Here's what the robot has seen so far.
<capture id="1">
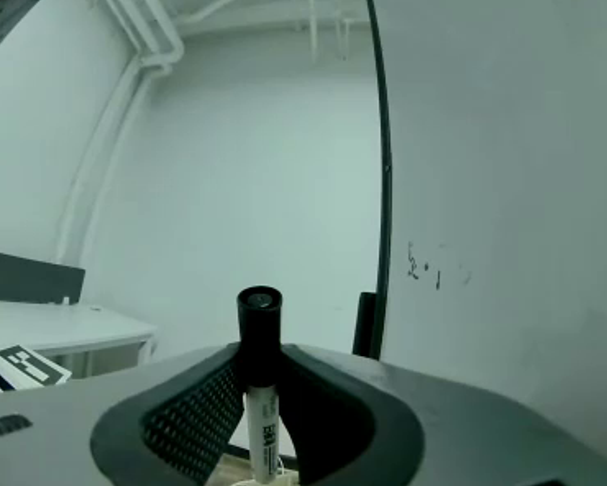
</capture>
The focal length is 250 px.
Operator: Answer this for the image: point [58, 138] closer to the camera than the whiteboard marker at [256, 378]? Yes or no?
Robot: No.
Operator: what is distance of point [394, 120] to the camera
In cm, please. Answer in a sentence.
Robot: Point [394, 120] appears at a camera distance of 21.5 centimeters.
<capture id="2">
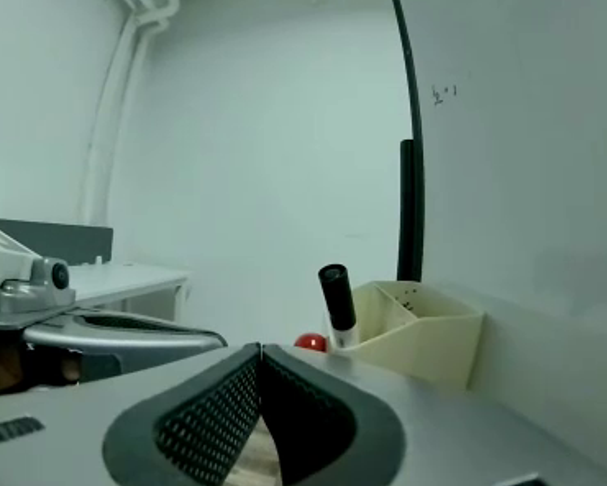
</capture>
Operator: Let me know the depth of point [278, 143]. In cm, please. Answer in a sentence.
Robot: Point [278, 143] has a depth from the camera of 157.5 centimeters.
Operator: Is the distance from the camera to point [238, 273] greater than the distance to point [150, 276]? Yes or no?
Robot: Yes.
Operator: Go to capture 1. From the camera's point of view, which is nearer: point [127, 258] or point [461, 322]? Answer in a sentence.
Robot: Between point [461, 322] and point [127, 258], the nearer to the camera turns out to be point [461, 322].
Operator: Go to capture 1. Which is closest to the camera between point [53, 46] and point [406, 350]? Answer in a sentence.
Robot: When point [53, 46] and point [406, 350] are compared by distance to the camera, the closer is point [406, 350].
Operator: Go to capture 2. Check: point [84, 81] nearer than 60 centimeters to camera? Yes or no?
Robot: No.
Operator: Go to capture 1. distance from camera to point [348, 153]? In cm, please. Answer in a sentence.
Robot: The z-distance from the camera to point [348, 153] is 162.5 centimeters.
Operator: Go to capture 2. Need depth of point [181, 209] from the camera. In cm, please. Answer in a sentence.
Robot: From where the picture was taken, point [181, 209] is about 165.4 centimeters away.
